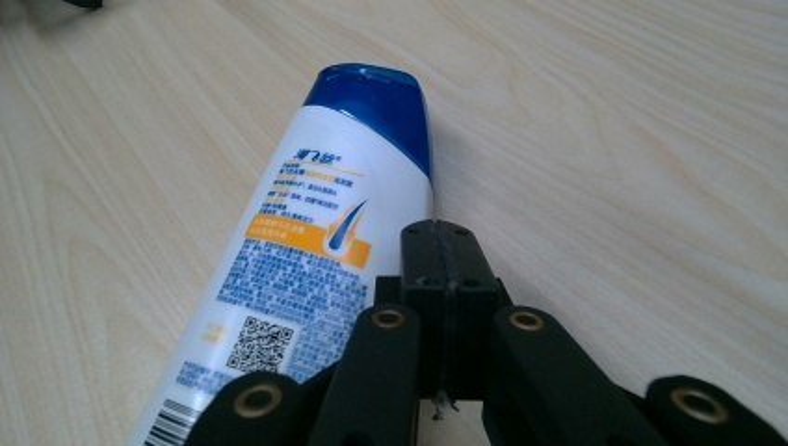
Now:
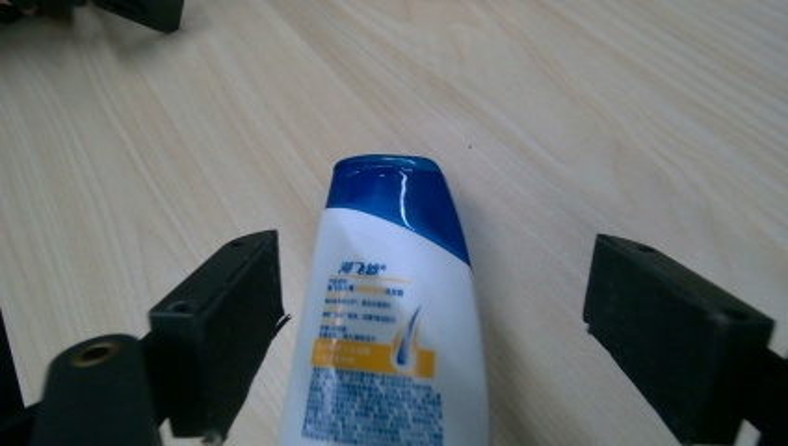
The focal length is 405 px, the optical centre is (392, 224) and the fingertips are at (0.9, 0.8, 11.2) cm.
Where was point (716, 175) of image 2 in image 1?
[600, 85]
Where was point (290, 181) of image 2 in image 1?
[204, 126]
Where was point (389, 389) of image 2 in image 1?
[314, 269]
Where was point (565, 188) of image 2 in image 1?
[465, 108]
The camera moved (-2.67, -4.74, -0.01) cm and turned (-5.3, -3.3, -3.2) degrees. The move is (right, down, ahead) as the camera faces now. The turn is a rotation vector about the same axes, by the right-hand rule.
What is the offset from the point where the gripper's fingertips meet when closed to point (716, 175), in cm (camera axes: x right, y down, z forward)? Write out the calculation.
Same point in image 1: (600, 85)
Lens distortion: small
Corrected for the turn = (600, 85) rotated by (5.3, 3.3, 3.2) degrees = (648, 50)
Disparity in y = 50 − 175 = -125 px
Pixels from centre = 50 − 224 = -174 px
Depth = (focal length × move down − pixels from centre × move ahead) ÷ disparity = (405 × (-4.74) − (-174) × (-0.01)) ÷ (-125) = (-1919.7 − 1.74) ÷ (-125) = -1921.44 ÷ (-125) = 15.4 cm
Right of the camera ≈ 12.5 cm
Down from the camera ≈ -1.9 cm
Offset = (right, down, depth) − fingertips = (12.5, -1.9, 15.4) − (0.9, 0.8, 11.2) = (11.6, -2.7, 4.2) cm
Is that point where the fingertips would close? no
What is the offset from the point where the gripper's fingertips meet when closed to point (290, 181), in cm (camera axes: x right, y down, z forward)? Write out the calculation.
Same point in image 1: (204, 126)
Lens distortion: small
Corrected for the turn = (204, 126) rotated by (5.3, 3.3, 3.2) degrees = (234, 78)
Disparity in y = 78 − 181 = -103 px
Pixels from centre = 78 − 224 = -146 px
Depth = (focal length × move down − pixels from centre × move ahead) ÷ disparity = (405 × (-4.74) − (-146) × (-0.01)) ÷ (-103) = (-1919.7 − 1.46) ÷ (-103) = -1921.16 ÷ (-103) = 18.7 cm
Right of the camera = (x − centre x) × depth ÷ focal length = (290 − 392) × 18.7 ÷ 405 = -4.7 cm
Down from the camera = (y − centre y) × depth ÷ focal length = (181 − 224) × 18.7 ÷ 405 = -2.0 cm
Offset = (right, down, depth) − fingertips = (-4.7, -2.0, 18.7) − (0.9, 0.8, 11.2) = (-5.6, -2.8, 7.5) cm
Is that point where the fingertips would close? no
